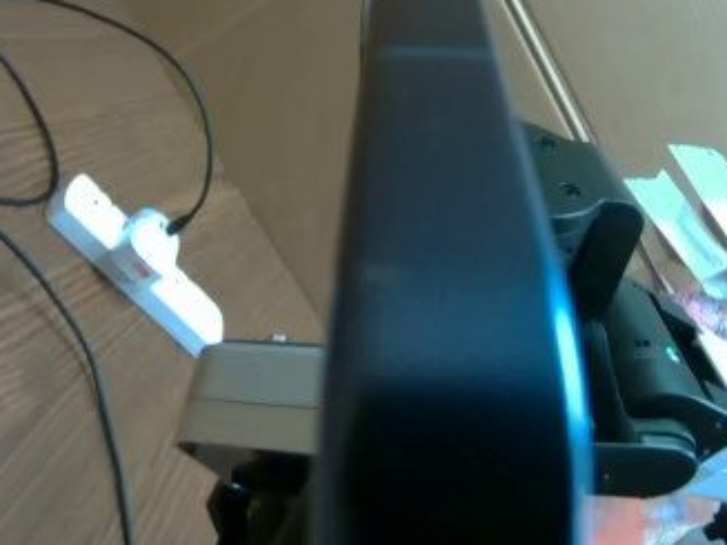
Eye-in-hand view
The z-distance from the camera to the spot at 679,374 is 26 centimetres.
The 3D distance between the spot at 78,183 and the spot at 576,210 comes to 52 centimetres.
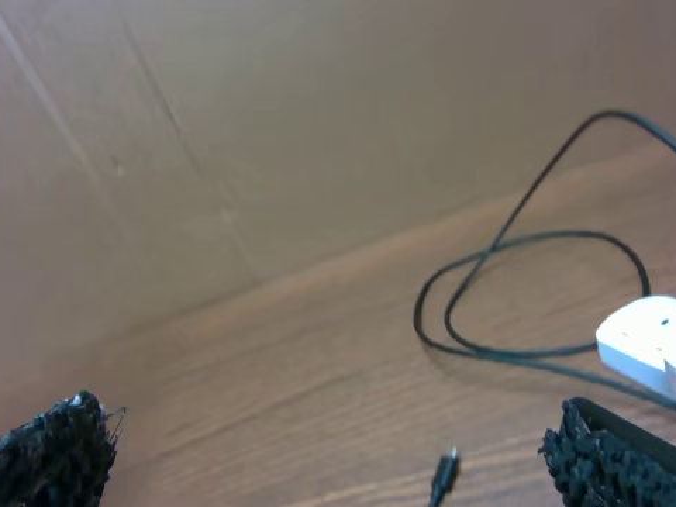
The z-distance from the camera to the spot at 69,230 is 64 centimetres.
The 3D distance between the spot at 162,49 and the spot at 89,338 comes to 45 centimetres.
